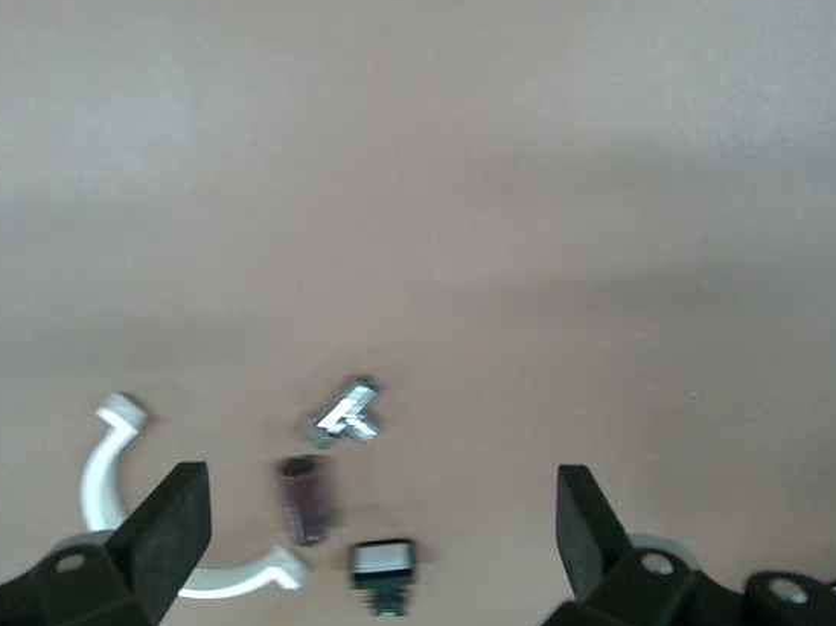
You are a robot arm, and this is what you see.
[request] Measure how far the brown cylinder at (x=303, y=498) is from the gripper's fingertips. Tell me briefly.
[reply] Close to 29.7 centimeters.
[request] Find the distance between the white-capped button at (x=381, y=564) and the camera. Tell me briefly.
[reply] Roughly 44.7 centimeters.
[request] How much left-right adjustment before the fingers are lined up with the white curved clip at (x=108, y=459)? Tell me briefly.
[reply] Best guess: 21.9 centimeters to the left.
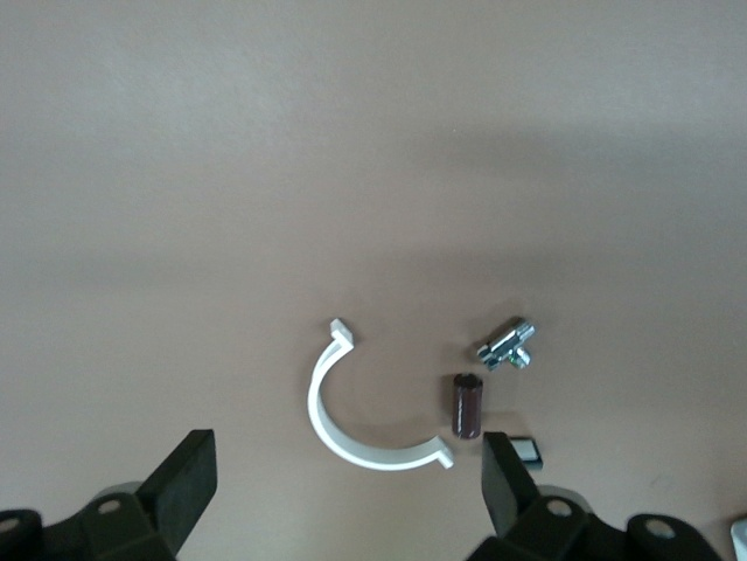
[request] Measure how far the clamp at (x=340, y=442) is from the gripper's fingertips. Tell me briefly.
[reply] Close to 32.4 centimeters.
